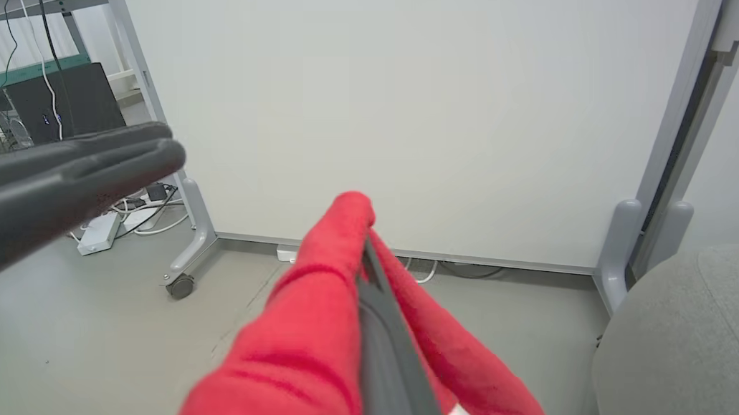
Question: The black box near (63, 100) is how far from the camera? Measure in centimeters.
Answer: 145.9 cm

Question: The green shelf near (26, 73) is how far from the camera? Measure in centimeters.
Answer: 126.4 cm

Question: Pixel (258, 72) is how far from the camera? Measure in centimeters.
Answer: 68.3 cm

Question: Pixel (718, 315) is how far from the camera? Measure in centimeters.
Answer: 30.8 cm

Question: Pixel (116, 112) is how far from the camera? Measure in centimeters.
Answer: 178.6 cm

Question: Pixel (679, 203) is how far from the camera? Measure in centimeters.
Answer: 62.6 cm

